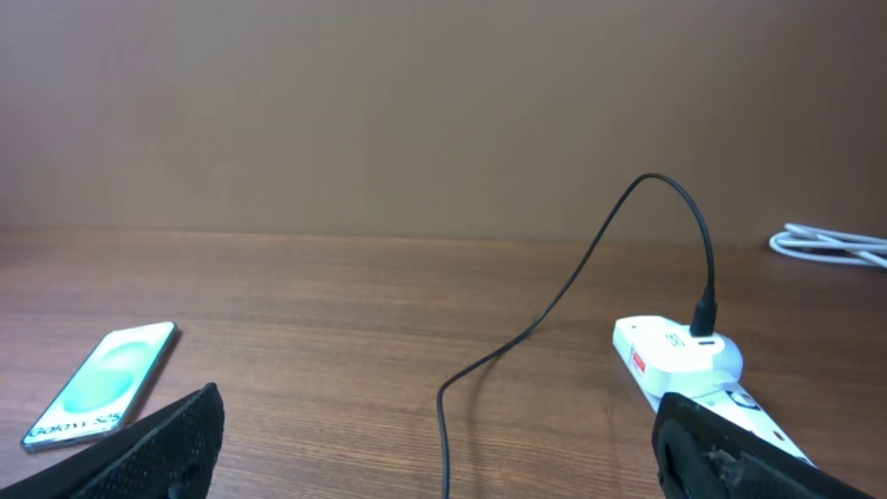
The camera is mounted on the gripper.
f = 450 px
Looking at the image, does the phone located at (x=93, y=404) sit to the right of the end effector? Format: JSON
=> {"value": false}
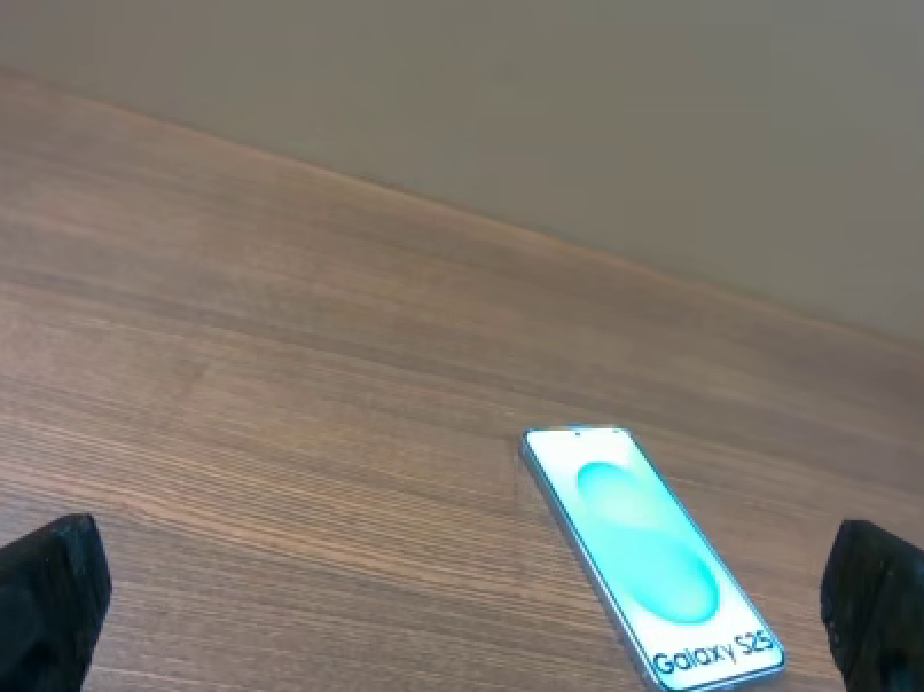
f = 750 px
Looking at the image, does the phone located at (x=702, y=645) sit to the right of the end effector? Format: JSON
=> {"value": true}
